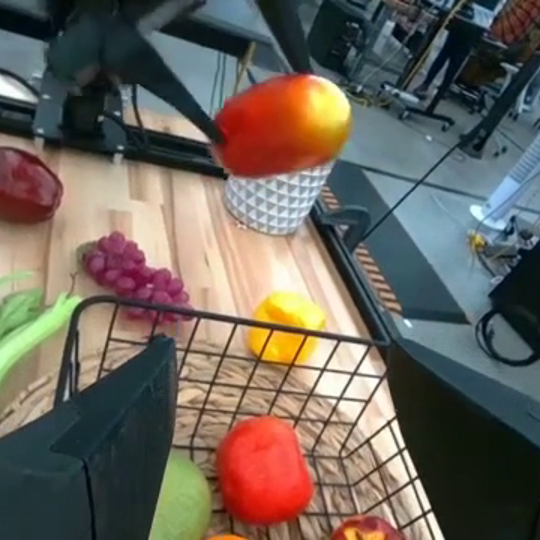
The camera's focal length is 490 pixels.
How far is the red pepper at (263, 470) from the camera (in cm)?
35.5
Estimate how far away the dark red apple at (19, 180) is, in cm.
52.5
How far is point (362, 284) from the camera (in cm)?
67.0
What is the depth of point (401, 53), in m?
4.77
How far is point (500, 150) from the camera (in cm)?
471.5
